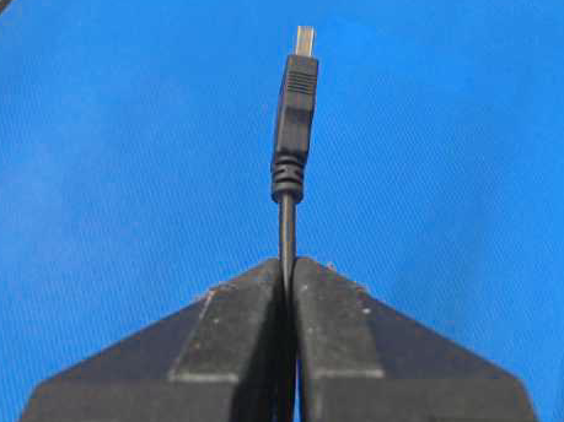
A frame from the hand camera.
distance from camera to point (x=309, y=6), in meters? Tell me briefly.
The range from the camera to point (x=309, y=6) is 0.304 meters.
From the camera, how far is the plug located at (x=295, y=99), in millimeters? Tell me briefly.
The distance between the lens and the plug located at (x=295, y=99) is 170 millimeters.
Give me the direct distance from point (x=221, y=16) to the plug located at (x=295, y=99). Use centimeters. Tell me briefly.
Point (x=221, y=16) and the plug located at (x=295, y=99) are 14.0 centimeters apart.
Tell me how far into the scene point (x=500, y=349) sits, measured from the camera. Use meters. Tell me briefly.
In this image, the depth of point (x=500, y=349) is roughly 0.230 meters.
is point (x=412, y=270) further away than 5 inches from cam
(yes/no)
Yes.
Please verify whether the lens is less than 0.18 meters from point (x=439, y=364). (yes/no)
Yes.
